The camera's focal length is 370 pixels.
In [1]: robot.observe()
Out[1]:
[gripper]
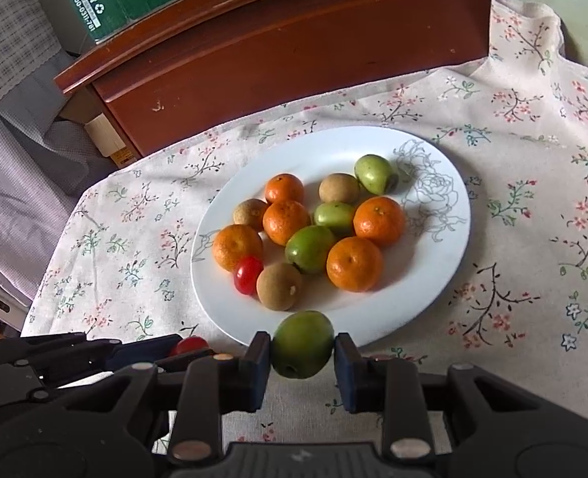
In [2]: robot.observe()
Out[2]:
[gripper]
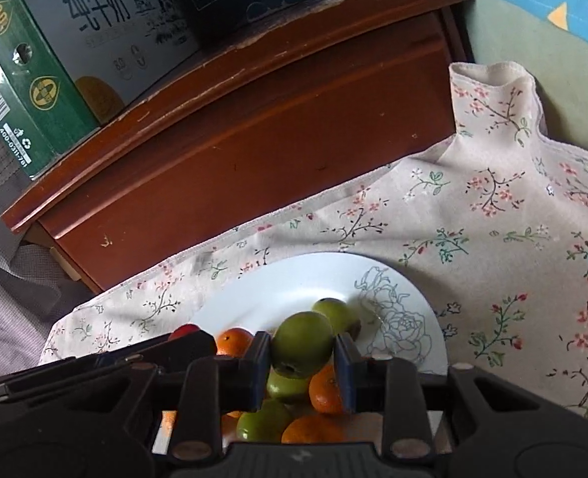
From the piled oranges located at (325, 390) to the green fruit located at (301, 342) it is 2.4 in.
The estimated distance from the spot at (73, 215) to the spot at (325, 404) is 11.9 in.
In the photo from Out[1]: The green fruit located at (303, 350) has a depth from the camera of 5.1 in.
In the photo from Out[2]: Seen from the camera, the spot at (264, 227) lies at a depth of 13.7 in.
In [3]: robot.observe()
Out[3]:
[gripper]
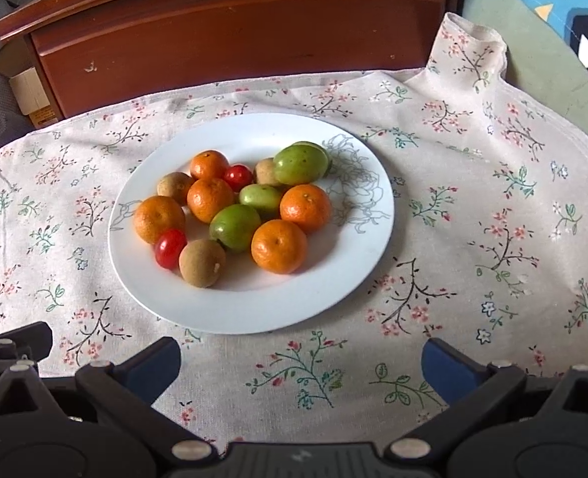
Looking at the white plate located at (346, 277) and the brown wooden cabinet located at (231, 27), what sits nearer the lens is the white plate.
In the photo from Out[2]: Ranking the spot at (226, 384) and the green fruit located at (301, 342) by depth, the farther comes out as the green fruit located at (301, 342).
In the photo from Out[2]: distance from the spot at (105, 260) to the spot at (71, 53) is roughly 8.6 in
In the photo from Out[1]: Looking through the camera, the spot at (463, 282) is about 7.9 in away.
